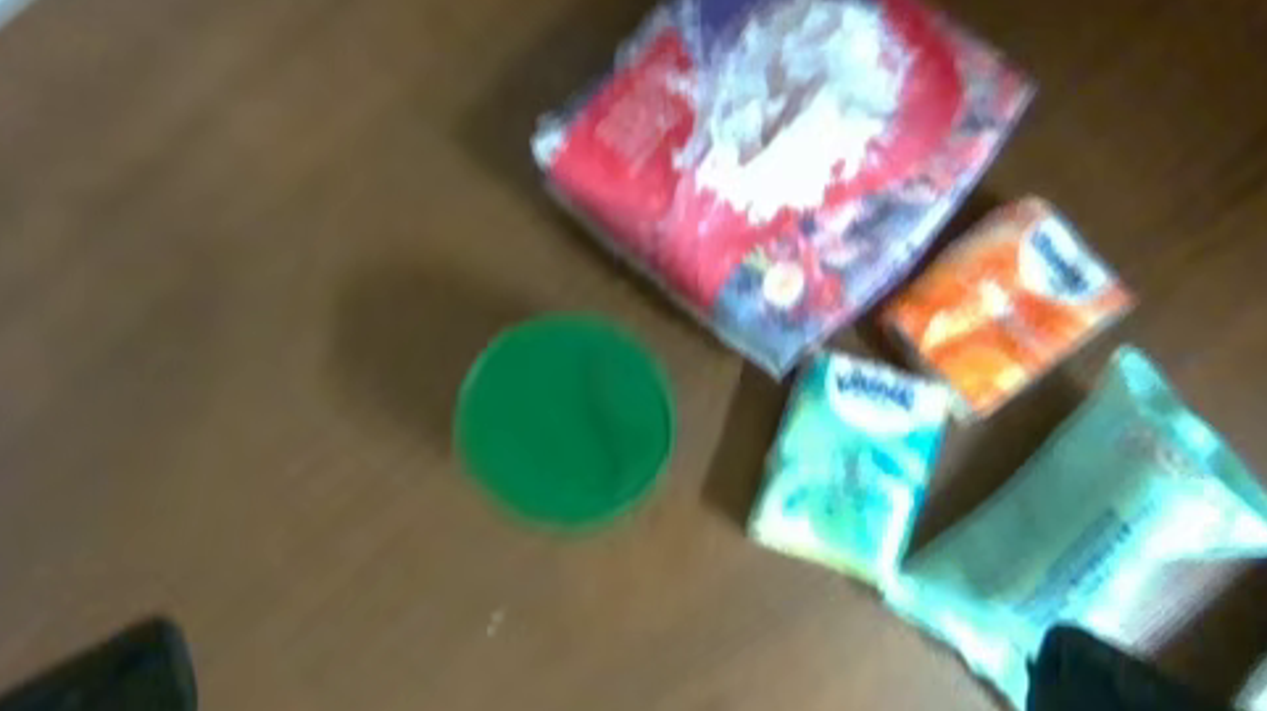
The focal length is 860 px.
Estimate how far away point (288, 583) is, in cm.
34.1
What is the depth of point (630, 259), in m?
0.322
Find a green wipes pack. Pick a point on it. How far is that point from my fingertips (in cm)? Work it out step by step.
Where the fingertips would meet: pixel (604, 669), depth ≈ 9.5 cm
Green wipes pack: pixel (1131, 499), depth ≈ 28.6 cm
Forward = object depth - fingertip depth = 28.6 - 9.5 = 19.1 cm
Right of the fingertips ≈ 17.7 cm
Down from the fingertips ≈ 1.4 cm
Distance = √(forward² + right² + down²) = √(19.1² + 17.7² + 1.4²) = 26.1 cm
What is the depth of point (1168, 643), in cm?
32.5
